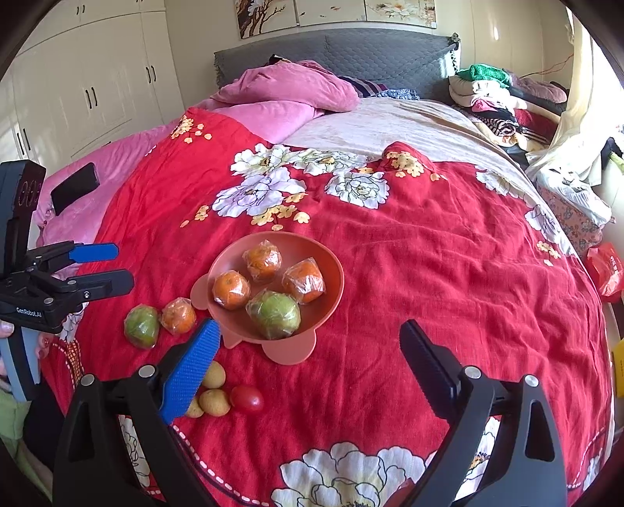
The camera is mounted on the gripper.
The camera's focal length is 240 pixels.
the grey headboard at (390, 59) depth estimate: 127.0 centimeters
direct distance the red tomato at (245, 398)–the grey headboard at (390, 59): 207.5 centimeters
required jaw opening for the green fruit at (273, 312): 4.0 centimeters
